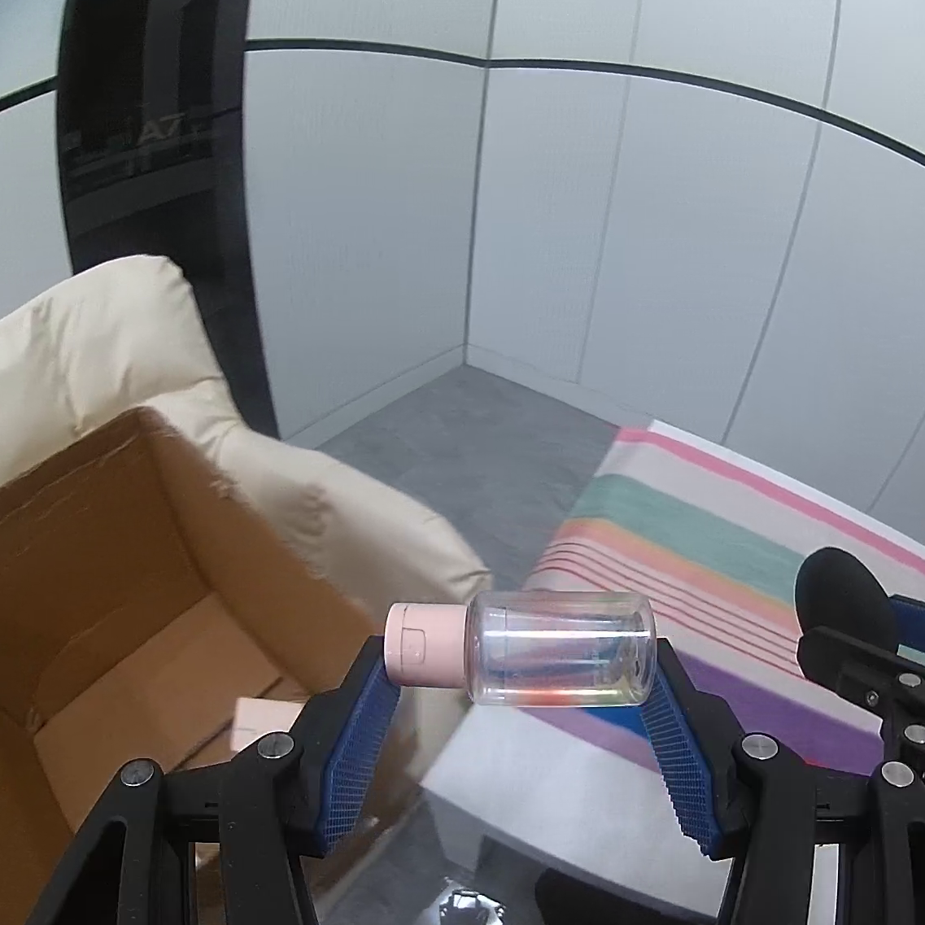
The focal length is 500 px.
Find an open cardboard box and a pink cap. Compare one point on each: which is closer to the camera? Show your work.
Open cardboard box: at (110, 558), depth ~ 31.9 cm
Pink cap: at (425, 644), depth ~ 10.8 cm
Depths: 10.8 < 31.9
Closer: pink cap
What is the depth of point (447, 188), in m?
1.177
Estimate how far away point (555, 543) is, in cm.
49.8
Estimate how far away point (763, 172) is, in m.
0.827
